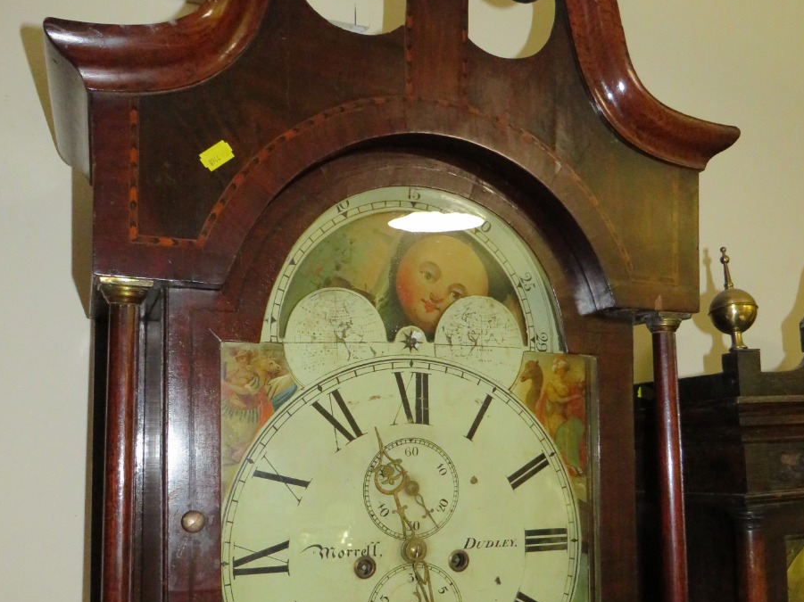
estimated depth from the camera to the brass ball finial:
1.093 m
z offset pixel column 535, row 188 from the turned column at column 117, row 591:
0.156 m
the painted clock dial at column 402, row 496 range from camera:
0.932 m
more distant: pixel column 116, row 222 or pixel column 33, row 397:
pixel column 33, row 397
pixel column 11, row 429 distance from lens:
1.070 m
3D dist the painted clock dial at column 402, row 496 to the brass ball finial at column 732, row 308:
0.407 m
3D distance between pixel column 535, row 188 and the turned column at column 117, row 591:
0.497 m
